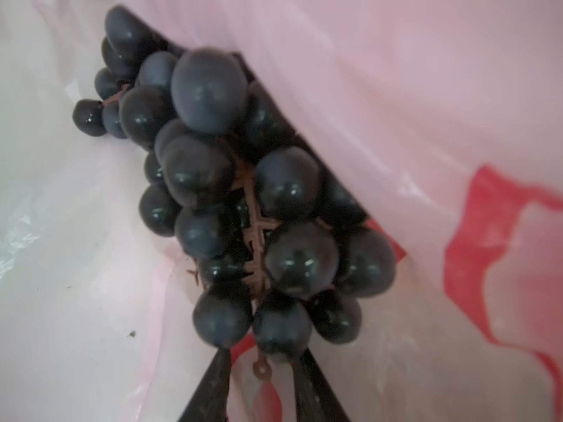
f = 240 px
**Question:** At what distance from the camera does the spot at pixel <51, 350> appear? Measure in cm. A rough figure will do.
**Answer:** 11

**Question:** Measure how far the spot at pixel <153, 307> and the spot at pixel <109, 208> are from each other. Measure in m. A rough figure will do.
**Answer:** 0.06

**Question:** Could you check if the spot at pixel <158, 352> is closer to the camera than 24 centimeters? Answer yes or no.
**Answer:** Yes

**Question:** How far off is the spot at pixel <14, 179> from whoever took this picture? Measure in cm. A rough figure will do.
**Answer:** 14

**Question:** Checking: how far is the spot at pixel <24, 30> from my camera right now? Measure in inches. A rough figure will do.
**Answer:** 7

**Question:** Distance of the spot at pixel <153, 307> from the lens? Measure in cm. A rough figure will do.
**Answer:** 11

